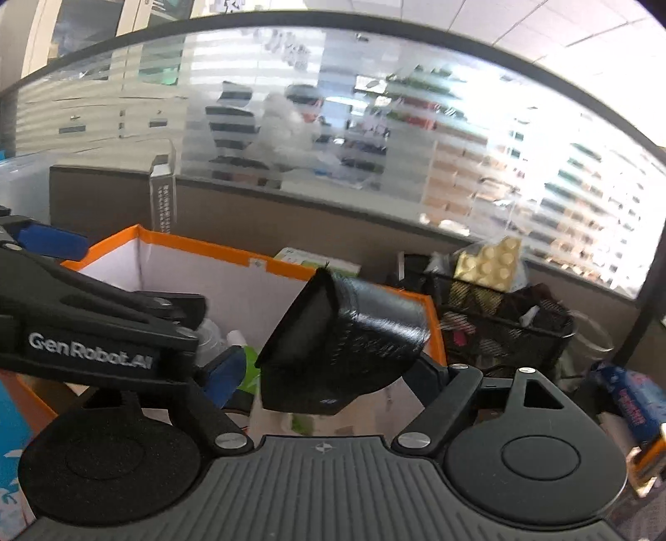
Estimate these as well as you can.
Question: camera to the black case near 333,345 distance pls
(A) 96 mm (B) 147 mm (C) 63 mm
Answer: (A)

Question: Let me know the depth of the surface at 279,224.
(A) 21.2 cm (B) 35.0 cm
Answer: (B)

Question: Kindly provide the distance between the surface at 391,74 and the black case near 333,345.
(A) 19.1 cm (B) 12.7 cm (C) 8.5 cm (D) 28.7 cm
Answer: (D)

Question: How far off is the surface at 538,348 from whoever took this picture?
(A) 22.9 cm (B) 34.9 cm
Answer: (A)

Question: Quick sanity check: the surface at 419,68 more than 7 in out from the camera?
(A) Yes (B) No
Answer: (A)

